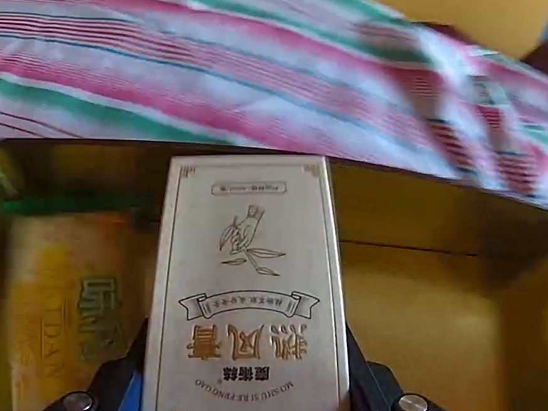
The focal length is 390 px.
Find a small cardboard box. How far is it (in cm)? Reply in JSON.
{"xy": [246, 321], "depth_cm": 9.5}
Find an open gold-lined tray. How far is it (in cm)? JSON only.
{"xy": [466, 283], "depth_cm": 16.7}
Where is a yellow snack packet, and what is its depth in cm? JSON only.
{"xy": [64, 308], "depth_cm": 12.5}
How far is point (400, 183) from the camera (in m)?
0.135
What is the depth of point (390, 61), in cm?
24.1
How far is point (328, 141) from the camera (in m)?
0.203
